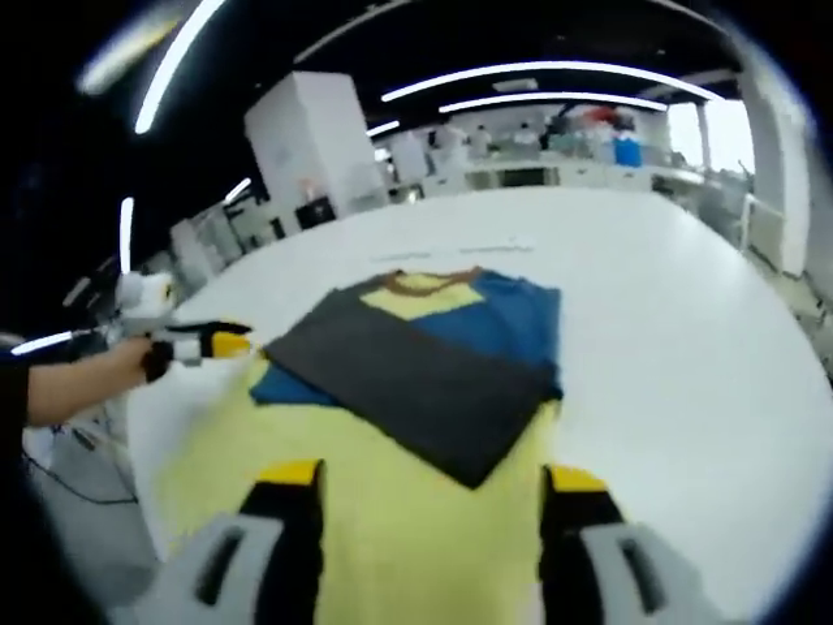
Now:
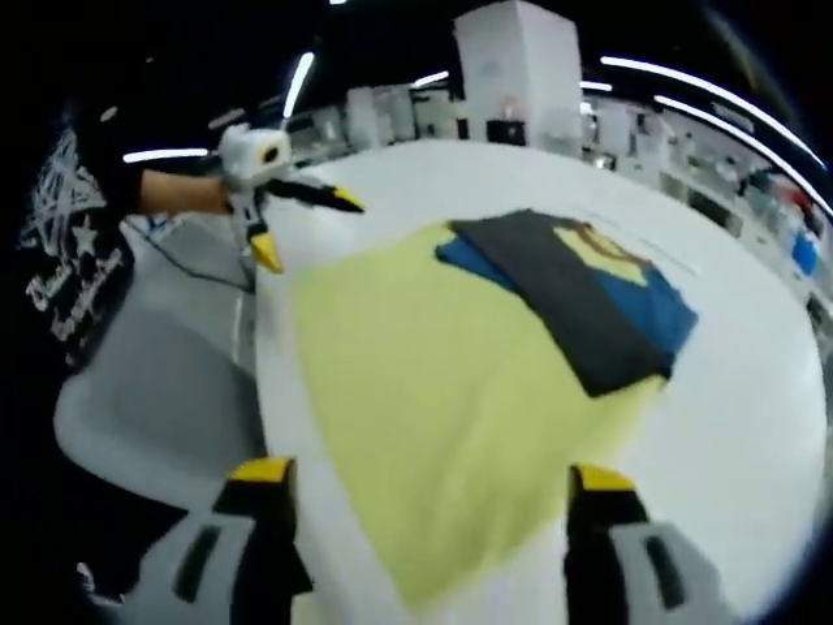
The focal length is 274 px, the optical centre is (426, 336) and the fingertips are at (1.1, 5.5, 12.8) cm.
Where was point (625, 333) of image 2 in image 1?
[480, 379]
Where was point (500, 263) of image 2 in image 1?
[311, 379]
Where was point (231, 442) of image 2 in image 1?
out of view
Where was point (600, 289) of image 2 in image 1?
[433, 339]
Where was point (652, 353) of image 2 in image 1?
[526, 378]
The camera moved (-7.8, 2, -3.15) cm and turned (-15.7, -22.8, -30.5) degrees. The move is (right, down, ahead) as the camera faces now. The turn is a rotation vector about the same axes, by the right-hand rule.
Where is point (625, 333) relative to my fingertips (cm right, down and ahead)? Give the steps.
Match in image 1: (480, 379)
Lens distortion: too large to triangulate
Depth by eye ≈ 19.8 cm
Right of the camera ≈ 17.7 cm
Down from the camera ≈ -0.2 cm
From the fingertips = (right, down, depth) - fingertips = (17.7, -0.2, 19.8) - (1.1, 5.5, 12.8) = (16.6, -5.7, 7.0) cm
Would the fingertips close on that exact spot? no
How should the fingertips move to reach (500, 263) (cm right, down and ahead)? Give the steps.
Match in image 1: (311, 379)
Lens distortion: too large to triangulate
Depth by eye ≈ 29.3 cm
Right of the camera ≈ 8.3 cm
Down from the camera ≈ -8.2 cm
From the fingertips = (right, down, depth) - fingertips = (8.3, -8.2, 29.3) - (1.1, 5.5, 12.8) = (7.2, -13.7, 16.5) cm
Would the fingertips close on that exact spot? no
